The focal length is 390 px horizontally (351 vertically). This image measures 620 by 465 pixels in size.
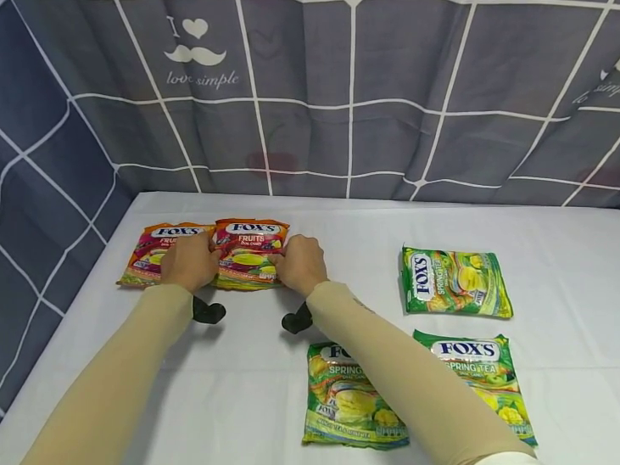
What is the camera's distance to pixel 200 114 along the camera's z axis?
26.05 inches

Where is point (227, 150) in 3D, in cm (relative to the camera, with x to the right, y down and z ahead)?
(-15.0, -16.5, 71.8)

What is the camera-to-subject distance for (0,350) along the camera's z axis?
50.8 centimetres

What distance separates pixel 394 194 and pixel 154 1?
524 millimetres

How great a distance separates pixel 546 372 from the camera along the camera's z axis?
0.540m

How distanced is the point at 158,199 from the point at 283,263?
372mm

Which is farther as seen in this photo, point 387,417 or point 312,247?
point 312,247

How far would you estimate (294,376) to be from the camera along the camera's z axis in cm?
56.1

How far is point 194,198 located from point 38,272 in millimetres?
313

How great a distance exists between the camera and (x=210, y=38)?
1.787 feet

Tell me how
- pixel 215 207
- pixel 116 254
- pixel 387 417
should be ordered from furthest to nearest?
pixel 215 207
pixel 116 254
pixel 387 417

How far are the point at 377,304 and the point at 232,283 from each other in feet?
0.780

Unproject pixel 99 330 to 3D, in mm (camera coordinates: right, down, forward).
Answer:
(-325, 168, 623)

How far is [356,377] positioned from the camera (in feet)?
1.725

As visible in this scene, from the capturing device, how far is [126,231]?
75.5 cm

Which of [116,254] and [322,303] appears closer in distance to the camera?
[322,303]

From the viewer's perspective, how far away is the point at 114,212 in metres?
0.760

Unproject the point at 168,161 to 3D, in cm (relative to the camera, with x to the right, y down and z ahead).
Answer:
(-26.7, -14.9, 74.9)

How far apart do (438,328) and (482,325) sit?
68mm

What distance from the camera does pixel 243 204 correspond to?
0.791 metres

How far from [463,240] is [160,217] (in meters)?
0.575

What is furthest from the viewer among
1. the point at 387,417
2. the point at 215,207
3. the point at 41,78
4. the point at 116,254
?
the point at 215,207

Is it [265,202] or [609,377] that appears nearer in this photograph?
[609,377]
